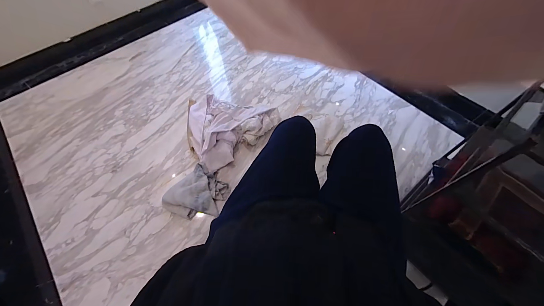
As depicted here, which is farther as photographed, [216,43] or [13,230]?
[216,43]

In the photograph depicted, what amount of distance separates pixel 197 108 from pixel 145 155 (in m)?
0.394

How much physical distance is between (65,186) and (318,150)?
137.0 cm

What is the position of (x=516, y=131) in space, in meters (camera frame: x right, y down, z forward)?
(0.646, -0.056, 0.610)

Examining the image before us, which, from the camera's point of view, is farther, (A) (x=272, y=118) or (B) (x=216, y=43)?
(B) (x=216, y=43)

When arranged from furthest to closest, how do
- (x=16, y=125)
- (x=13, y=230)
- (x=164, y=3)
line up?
(x=164, y=3), (x=16, y=125), (x=13, y=230)

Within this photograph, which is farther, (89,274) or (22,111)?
(22,111)

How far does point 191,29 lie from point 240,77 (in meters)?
0.651

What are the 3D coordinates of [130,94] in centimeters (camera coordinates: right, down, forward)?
(-92.2, -37.9, 150.6)

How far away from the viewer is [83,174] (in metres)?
1.237

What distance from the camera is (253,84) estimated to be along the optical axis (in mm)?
1537

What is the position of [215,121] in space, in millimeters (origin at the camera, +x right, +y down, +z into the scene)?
(-299, -165, 1227)

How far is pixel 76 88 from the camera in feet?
5.047

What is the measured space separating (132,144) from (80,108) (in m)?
0.490

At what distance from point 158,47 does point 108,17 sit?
0.490m

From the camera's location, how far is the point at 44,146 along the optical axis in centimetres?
132.9

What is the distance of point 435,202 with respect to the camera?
72.4 centimetres

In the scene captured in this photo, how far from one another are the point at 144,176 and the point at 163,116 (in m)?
0.384

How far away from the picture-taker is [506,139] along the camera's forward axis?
62.6 cm

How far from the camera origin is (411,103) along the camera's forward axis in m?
1.460

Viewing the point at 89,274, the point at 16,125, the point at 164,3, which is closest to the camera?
the point at 89,274

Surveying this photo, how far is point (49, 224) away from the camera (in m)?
1.115

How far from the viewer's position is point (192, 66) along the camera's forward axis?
1631mm
